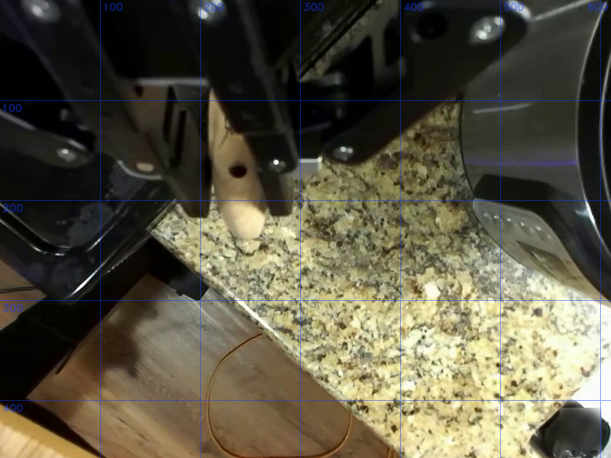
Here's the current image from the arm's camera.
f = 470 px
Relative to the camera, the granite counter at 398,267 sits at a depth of 40.9 cm.
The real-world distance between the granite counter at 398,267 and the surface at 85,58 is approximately 35.4 cm.
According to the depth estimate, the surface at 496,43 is 8.4 cm from the camera.
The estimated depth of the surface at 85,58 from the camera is 8.2 cm.
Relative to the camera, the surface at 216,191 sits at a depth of 16.6 cm.
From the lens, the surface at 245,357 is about 133.1 cm away.
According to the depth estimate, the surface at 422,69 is 9.1 cm from the camera.
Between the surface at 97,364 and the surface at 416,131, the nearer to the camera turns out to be the surface at 416,131.
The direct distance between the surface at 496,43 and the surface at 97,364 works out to 142.1 cm.
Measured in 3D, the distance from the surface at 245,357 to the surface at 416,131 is 107.6 cm.
